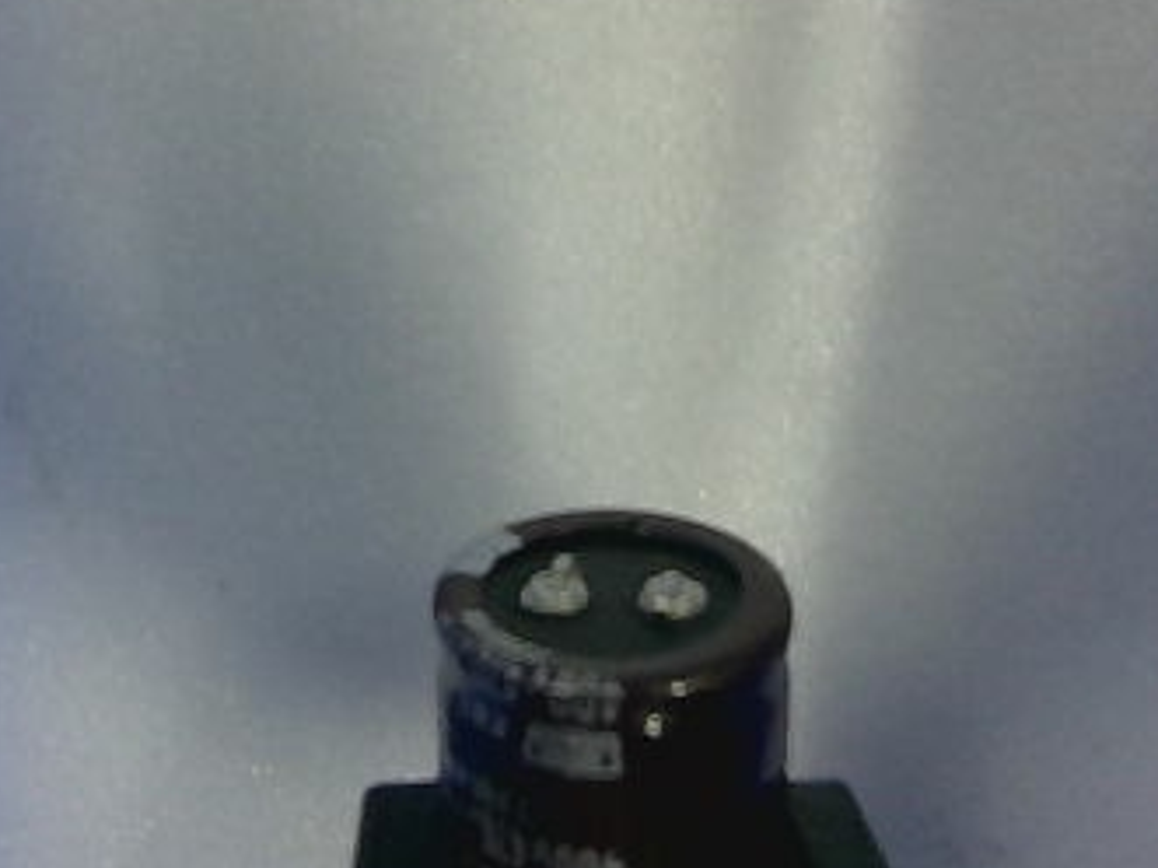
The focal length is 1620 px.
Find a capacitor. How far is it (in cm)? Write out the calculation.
Pixel: (610, 694)
Edge pixels: (456, 817), (757, 817)
Span in the image = 757 - 456 = 301 px
Physical span ≈ 2.5 cm
Depth = focal length * physical span / span in the image = 1620 * 2.5 / 301 = 13.5 cm
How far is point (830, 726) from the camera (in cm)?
19.2
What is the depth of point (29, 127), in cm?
17.2
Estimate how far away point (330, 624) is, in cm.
18.9
